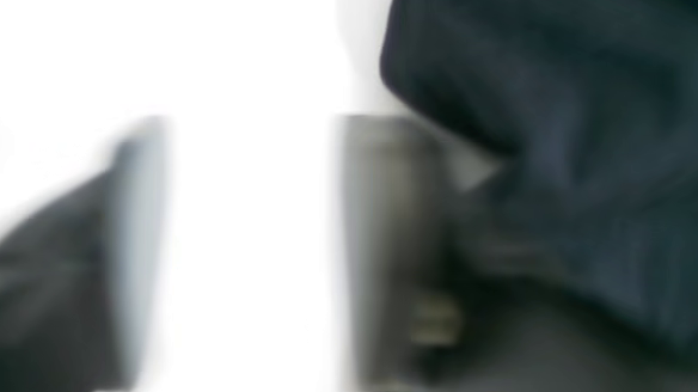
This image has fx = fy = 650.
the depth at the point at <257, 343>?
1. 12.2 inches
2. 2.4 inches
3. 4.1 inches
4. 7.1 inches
4. 7.1 inches
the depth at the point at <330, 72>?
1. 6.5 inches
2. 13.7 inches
1. 6.5 inches
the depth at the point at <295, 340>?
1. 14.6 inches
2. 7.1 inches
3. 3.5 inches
2. 7.1 inches
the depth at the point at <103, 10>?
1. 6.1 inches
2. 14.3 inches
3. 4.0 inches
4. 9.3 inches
1. 6.1 inches
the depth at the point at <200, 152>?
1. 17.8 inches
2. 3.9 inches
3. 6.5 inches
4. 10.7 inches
3. 6.5 inches
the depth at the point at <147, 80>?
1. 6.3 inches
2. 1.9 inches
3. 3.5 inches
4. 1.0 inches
1. 6.3 inches
